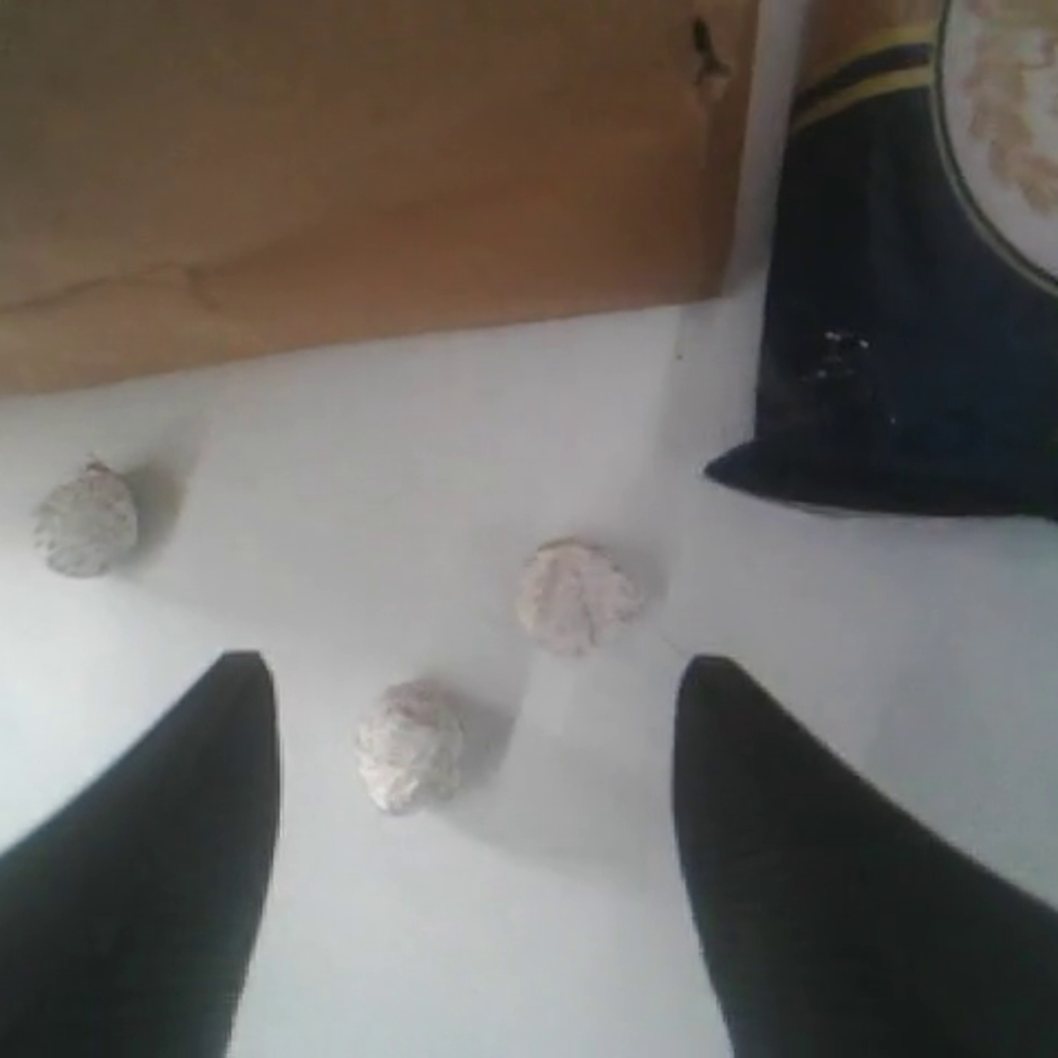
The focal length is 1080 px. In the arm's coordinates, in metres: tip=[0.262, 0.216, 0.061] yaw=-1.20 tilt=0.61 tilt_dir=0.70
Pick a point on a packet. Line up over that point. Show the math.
Packet: pixel (968, 287)
Going straight down, the gripper lands at: (546, 766)
Offset right in the picture ≈ 0.062 m
Offset up in the picture ≈ 0.067 m
Picture right, in the arm's axes = (cos(yaw), sin(yaw)) = (cos(-1.20), sin(-1.20)) = (0.362, -0.932)
Picture up, in the arm's axes = (-sin(yaw), cos(yaw)) = (0.932, 0.362)
Move = offset right × picture right + offset up × picture up = 0.062 × (0.362, -0.932) + 0.067 × (0.932, 0.362) = (0.085, -0.034) m
Target = tip + move = (0.262, 0.216) + (0.085, -0.034) = (0.347, 0.182) m
Distance to move = √(0.085² + (-0.034)²) = 0.092 m
Lined up already (within 0.02 m)? 0.092 ≥ 0.02, so no
